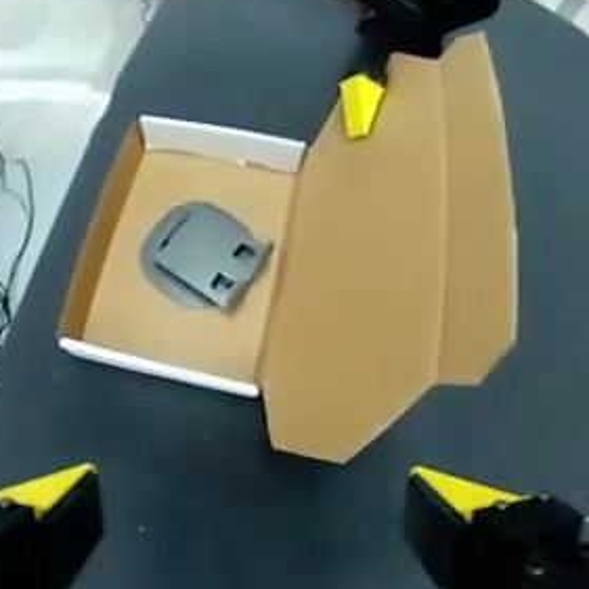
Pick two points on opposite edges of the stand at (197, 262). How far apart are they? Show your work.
True size ≈ 7.6 cm
Endpoints: (173, 294), (234, 217)
Size in pixels = √((234 − 173)² + (294 − 217)²) = 98 px
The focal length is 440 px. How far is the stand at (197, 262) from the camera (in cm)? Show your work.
Depth = focal length × true size ÷ size in pixels = 440 × 7.6 ÷ 98 = 34.1 cm
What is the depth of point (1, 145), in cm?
121.7
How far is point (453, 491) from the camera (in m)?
0.086
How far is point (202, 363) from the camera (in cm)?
32.4
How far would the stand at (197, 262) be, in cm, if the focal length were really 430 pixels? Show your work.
Depth = focal length × true size ÷ size in pixels = 430 × 7.6 ÷ 98 = 33.3 cm
